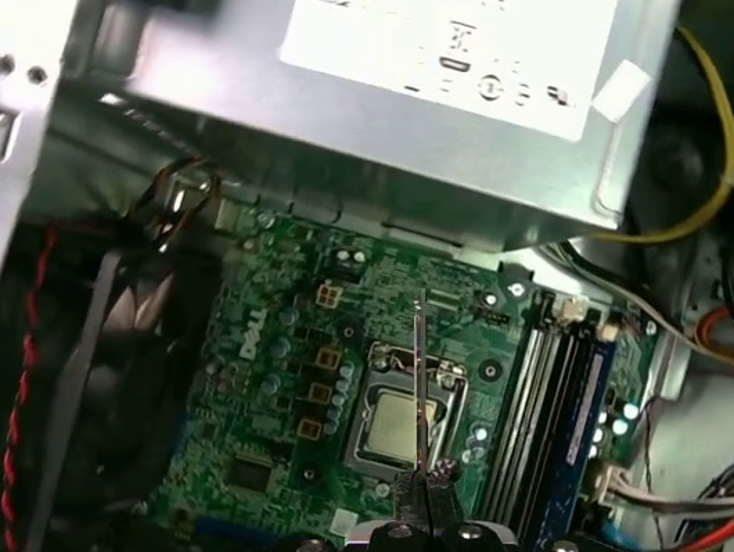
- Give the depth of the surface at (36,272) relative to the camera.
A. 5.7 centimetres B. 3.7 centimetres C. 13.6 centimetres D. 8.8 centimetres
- C
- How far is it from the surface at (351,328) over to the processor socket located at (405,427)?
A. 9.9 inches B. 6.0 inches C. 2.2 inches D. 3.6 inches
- C
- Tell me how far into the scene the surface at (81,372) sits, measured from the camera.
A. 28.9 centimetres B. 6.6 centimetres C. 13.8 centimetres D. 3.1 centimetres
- C
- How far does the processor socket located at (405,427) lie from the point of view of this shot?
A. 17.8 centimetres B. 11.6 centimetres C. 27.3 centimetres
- C
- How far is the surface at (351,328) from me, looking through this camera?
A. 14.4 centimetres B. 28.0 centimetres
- B
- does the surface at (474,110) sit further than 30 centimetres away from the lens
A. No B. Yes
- A
